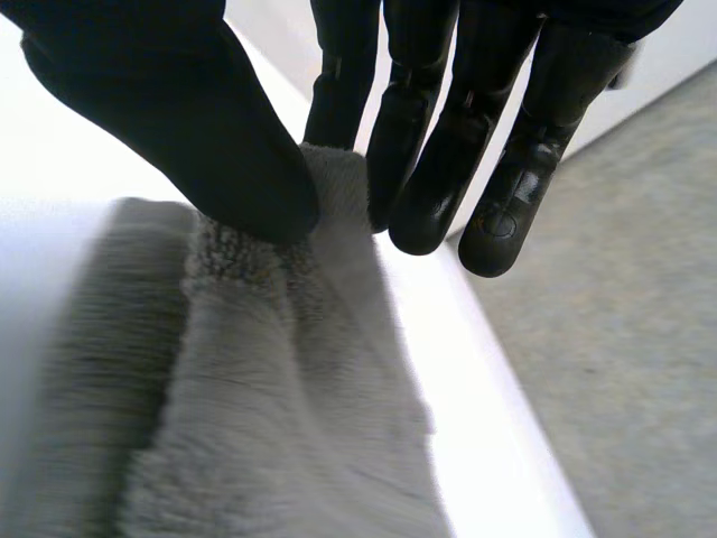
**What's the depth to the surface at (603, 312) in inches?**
25.9

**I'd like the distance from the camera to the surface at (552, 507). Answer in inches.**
18.5

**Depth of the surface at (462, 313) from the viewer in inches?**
25.4

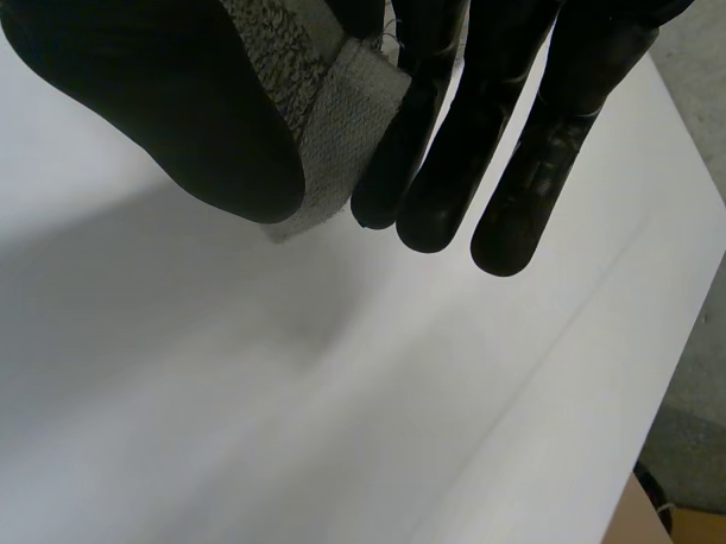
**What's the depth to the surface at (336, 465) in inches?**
8.8

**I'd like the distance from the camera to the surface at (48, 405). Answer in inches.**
6.4

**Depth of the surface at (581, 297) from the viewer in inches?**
15.0

